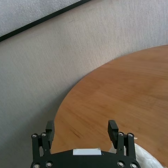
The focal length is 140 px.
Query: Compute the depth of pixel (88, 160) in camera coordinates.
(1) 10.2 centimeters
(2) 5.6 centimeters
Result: 1
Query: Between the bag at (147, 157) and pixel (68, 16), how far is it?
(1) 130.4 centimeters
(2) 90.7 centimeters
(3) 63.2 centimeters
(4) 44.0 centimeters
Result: 4
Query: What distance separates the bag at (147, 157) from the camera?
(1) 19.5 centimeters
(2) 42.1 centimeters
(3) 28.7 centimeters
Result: 1
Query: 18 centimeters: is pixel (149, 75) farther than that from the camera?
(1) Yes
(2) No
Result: 1
